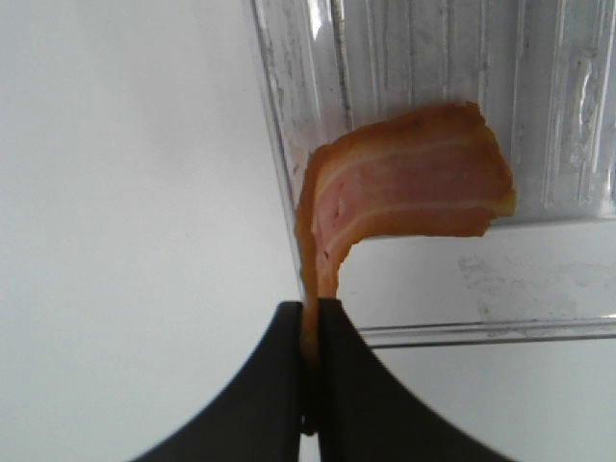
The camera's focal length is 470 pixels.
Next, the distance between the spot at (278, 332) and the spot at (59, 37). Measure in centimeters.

13.2 cm.

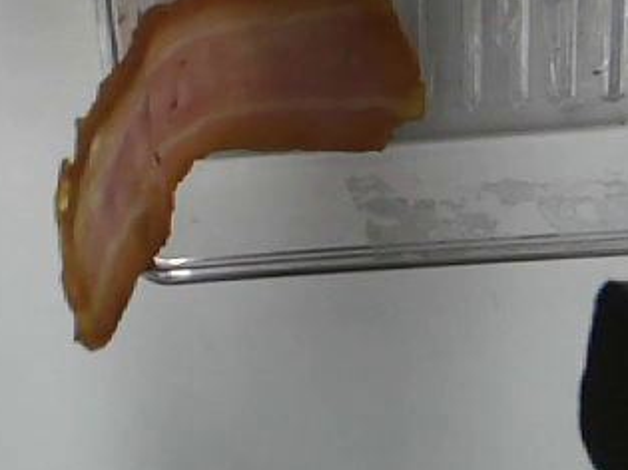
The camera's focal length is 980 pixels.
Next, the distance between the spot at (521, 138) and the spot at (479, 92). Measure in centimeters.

1.8 cm.

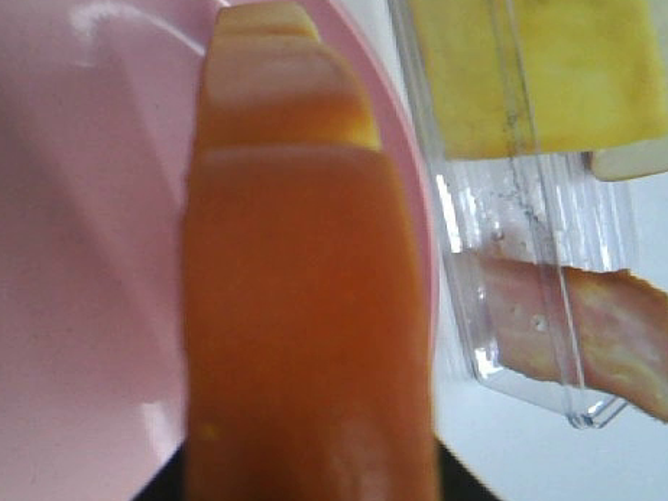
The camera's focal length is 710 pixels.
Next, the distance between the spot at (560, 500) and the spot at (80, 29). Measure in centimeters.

27.8 cm.

